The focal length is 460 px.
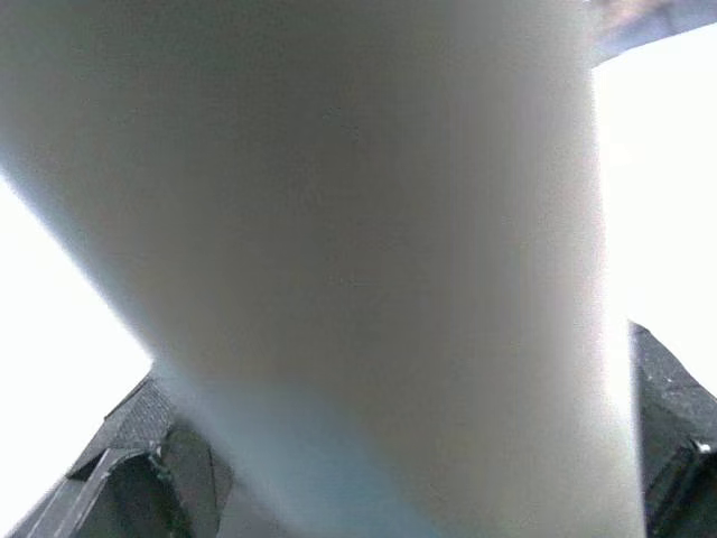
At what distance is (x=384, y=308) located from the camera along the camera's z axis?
0.167 feet

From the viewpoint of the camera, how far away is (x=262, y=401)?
0.060m

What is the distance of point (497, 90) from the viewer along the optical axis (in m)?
0.047

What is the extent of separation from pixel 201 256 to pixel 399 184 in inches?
0.90

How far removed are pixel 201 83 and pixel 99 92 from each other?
10 mm

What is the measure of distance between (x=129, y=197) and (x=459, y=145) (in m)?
0.034

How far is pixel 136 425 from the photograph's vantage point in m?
0.063

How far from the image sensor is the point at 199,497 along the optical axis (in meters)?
0.068

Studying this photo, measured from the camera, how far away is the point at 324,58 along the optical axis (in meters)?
0.046

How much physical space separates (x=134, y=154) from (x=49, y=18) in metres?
0.015

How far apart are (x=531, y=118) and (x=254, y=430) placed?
55mm

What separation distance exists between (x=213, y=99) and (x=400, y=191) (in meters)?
0.021

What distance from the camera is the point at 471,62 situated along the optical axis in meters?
0.046

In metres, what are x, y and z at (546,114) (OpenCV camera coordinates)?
(0.020, -0.016, 0.048)

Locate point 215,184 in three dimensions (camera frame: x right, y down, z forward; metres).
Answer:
(-0.015, -0.008, 0.047)

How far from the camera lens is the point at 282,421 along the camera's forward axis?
2.45 inches

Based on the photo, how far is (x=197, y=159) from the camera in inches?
1.84

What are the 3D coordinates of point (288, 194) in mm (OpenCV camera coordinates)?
(-7, -7, 47)
